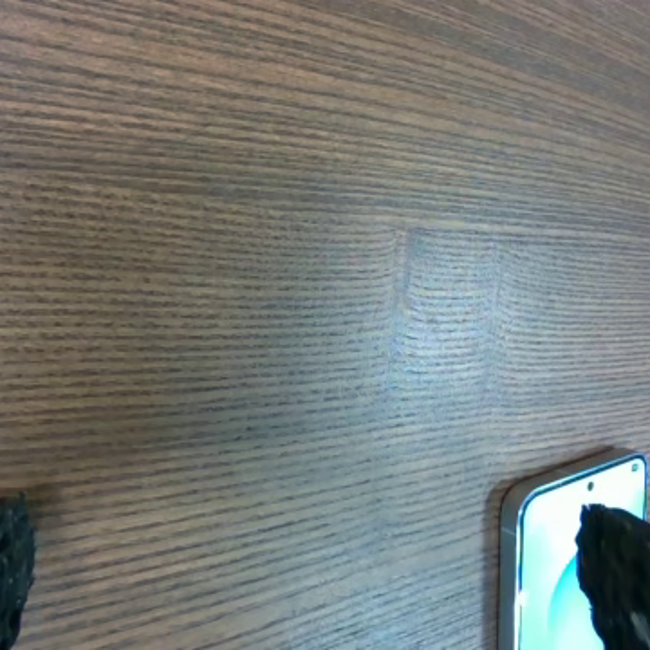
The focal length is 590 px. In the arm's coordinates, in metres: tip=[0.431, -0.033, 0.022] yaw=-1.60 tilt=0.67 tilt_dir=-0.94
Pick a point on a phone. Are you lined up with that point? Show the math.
Phone: pixel (546, 622)
Where the gripper would land if lowered straight down: (222, 473)
Offset right in the image ≈ 0.110 m
Offset up in the image ≈ -0.066 m
Image right, in the arm's axes = (cos(yaw), sin(yaw)) = (cos(-1.60), sin(-1.60)) = (-0.029, -1.000)
Image up, in the arm's axes = (-sin(yaw), cos(yaw)) = (1.000, -0.029)
Move = offset right · image right + offset up · image up = 0.110 · (-0.029, -1.000) + (-0.066) · (1.000, -0.029) = (-0.069, -0.108) m
Target = tip + move = (0.431, -0.033) + (-0.069, -0.108) = (0.362, -0.141) m
Length of the move = √((-0.069)² + (-0.108)²) = 0.128 m
Lined up (within 0.02 m)? 0.128 ≥ 0.02, so no
